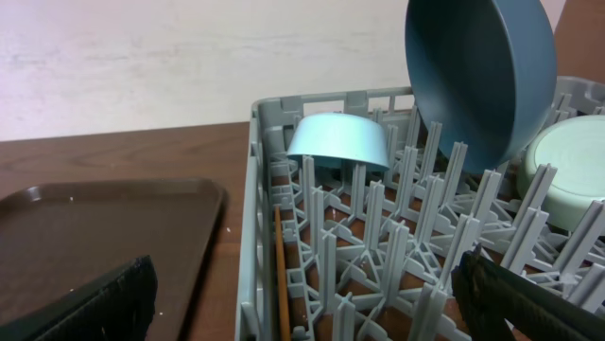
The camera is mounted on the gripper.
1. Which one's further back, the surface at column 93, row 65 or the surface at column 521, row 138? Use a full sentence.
For the surface at column 93, row 65 versus the surface at column 521, row 138, the deeper object is the surface at column 93, row 65.
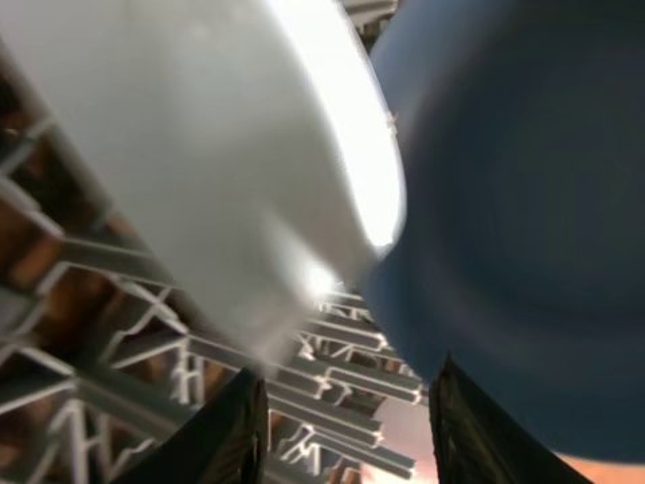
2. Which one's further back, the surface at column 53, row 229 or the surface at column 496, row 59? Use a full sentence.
For the surface at column 53, row 229 versus the surface at column 496, row 59, the deeper object is the surface at column 496, row 59.
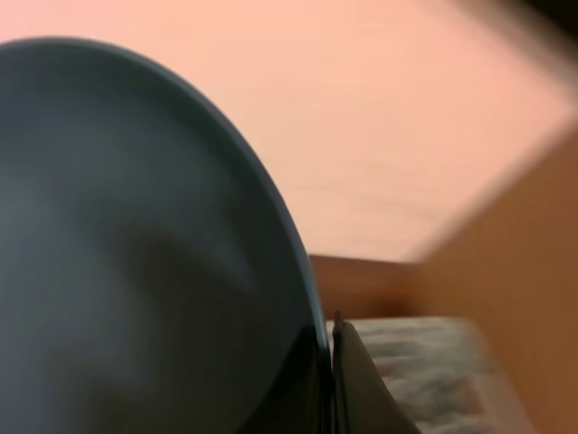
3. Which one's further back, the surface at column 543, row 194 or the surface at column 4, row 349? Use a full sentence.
For the surface at column 543, row 194 versus the surface at column 4, row 349, the deeper object is the surface at column 543, row 194.
